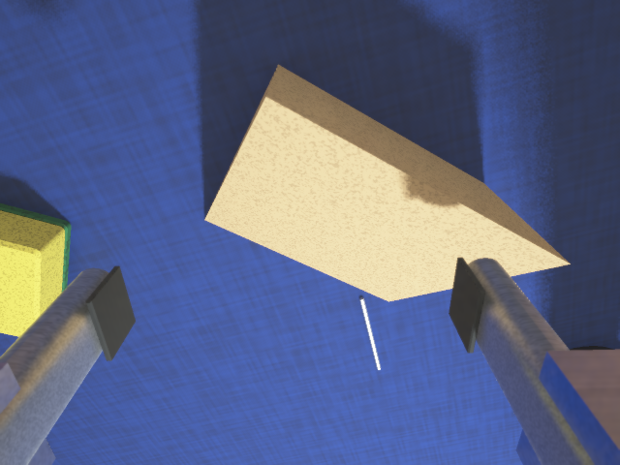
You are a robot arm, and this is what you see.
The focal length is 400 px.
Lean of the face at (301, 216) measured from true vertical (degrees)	49
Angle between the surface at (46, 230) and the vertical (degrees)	0
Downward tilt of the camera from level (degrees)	61
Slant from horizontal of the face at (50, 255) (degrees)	90
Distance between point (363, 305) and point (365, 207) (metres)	0.120
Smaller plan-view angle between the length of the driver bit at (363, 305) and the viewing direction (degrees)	12
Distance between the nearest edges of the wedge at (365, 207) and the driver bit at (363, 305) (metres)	0.005
